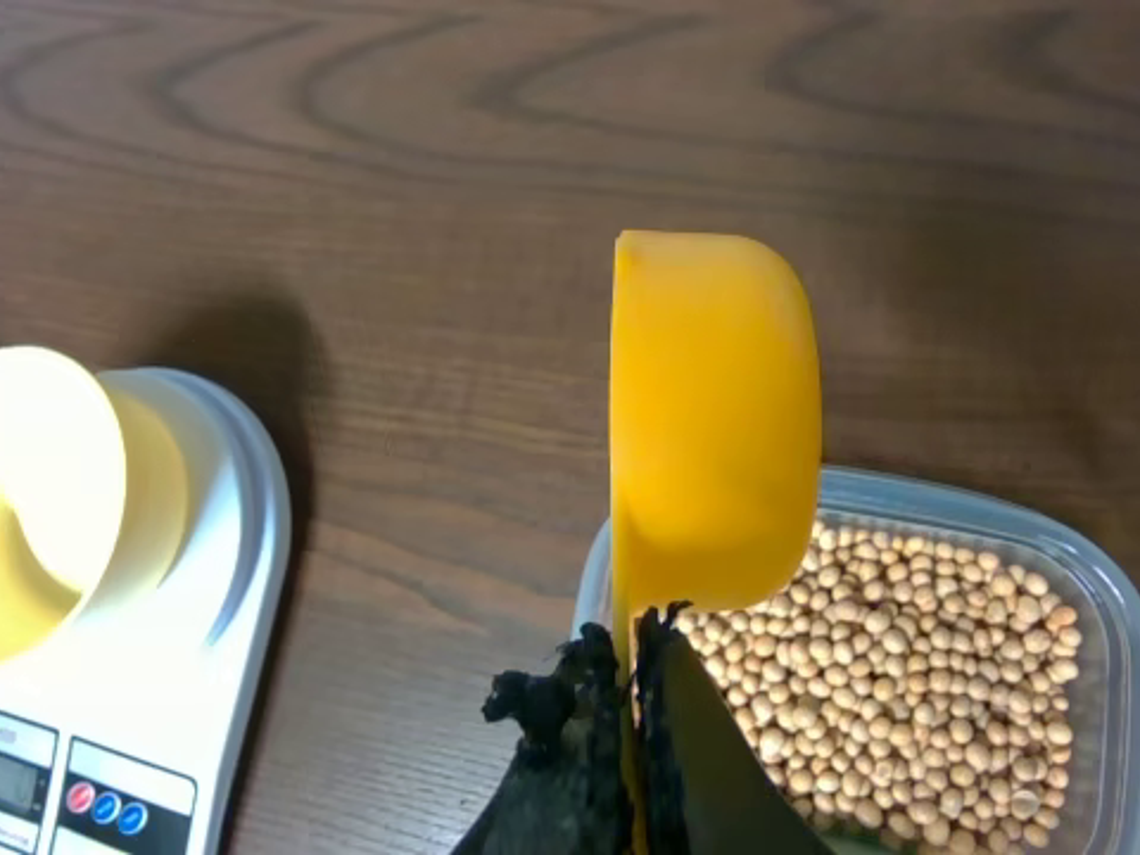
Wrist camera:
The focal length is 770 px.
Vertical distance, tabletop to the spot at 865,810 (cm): 5.3
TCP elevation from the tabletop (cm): 21.1
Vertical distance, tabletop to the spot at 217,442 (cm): 3.7
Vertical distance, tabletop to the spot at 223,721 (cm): 2.1
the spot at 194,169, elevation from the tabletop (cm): 0.0
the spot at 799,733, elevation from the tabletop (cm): 5.2
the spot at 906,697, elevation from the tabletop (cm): 5.3
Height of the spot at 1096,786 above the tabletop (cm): 6.1
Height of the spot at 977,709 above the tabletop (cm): 4.9
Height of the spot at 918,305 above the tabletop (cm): 0.0
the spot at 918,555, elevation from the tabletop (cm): 4.8
